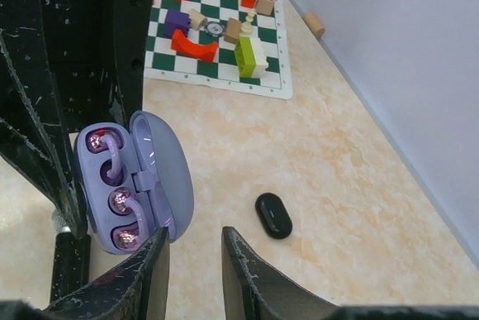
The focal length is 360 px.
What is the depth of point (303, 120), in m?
0.596
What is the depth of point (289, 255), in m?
0.480
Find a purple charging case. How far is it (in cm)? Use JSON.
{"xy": [154, 165], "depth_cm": 16.3}
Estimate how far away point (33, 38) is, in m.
0.156
